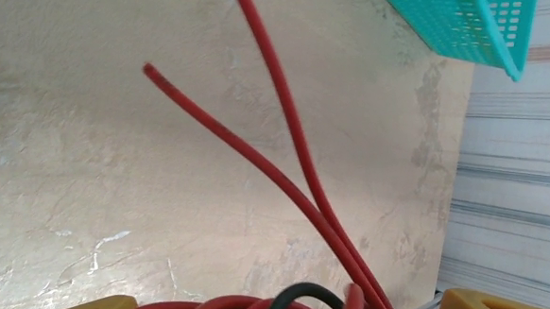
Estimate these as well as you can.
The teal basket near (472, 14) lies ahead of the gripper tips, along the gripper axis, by 285 mm.
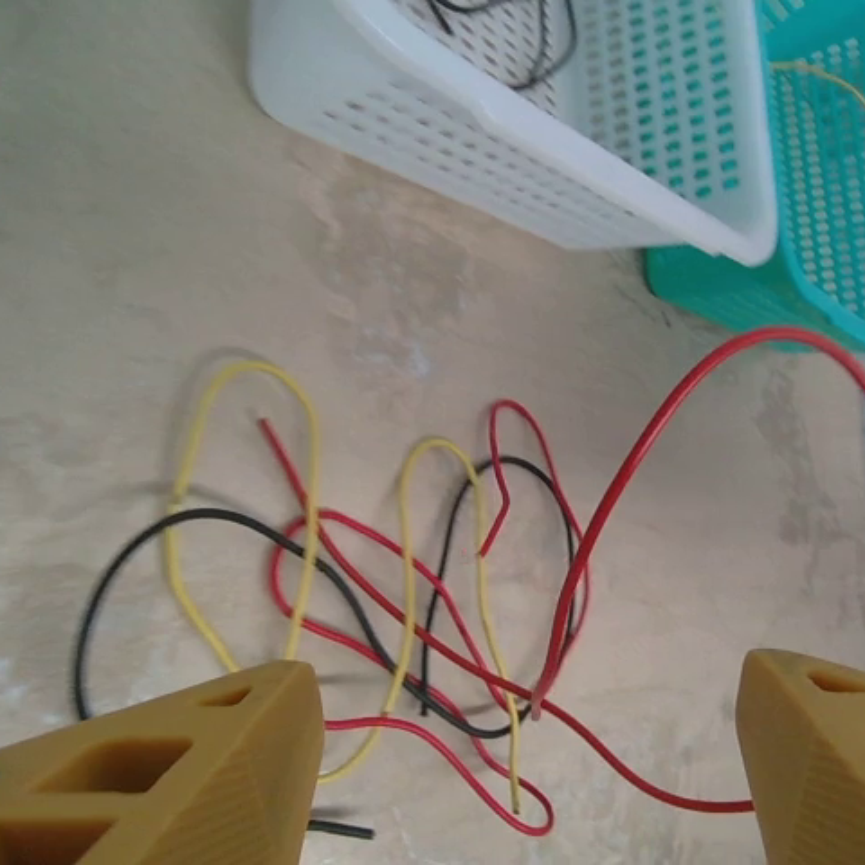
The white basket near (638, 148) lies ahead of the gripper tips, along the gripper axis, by 344 mm.
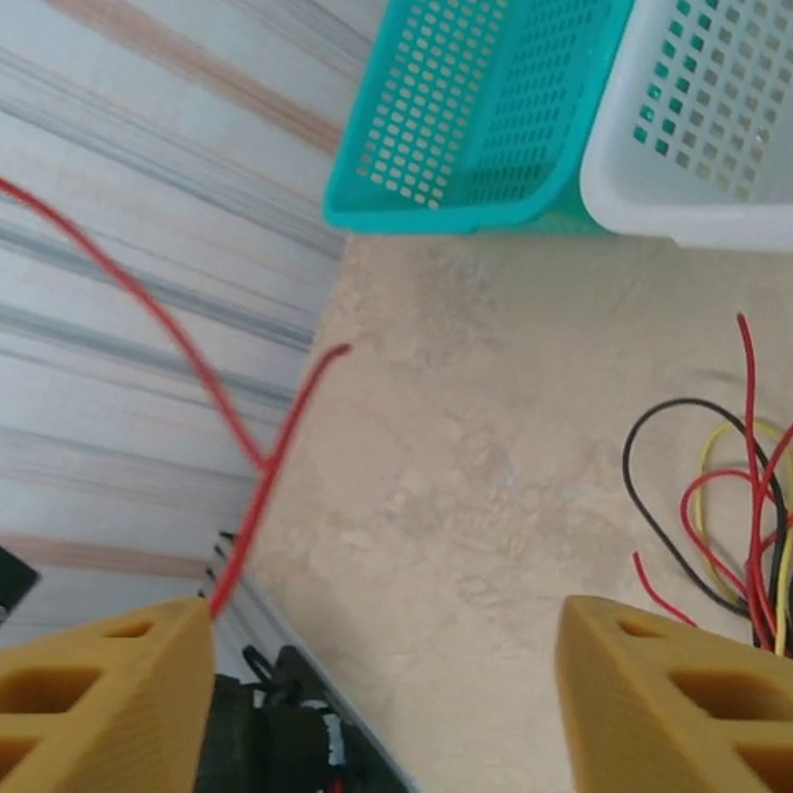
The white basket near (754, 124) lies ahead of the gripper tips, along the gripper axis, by 272 mm.
